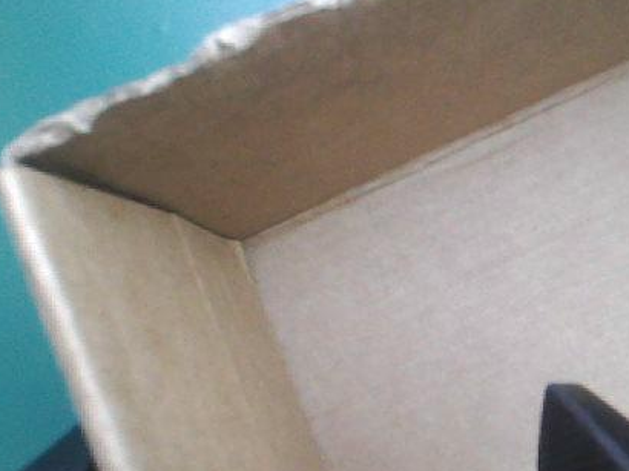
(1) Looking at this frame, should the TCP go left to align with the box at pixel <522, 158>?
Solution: nope
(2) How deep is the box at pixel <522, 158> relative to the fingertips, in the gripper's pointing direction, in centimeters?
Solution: approx. 8.9 centimeters
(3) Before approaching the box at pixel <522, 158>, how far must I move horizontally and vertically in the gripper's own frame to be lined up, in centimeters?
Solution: 4.7 centimeters right and 2.3 centimeters up
